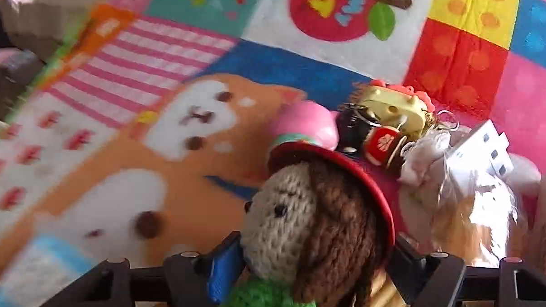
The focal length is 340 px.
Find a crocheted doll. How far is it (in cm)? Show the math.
Location: (317, 233)
Edge pixels: (241, 234), (378, 267)
Apparent size = √((378 - 241)² + (267 - 234)²) = 141 px
Real size ≈ 5.2 cm
Distance from the camera = focal length · real size / apparent size = 340 · 5.2 / 141 = 12.5 cm
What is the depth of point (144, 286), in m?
0.079
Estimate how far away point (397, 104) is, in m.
0.248
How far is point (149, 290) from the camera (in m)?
0.079
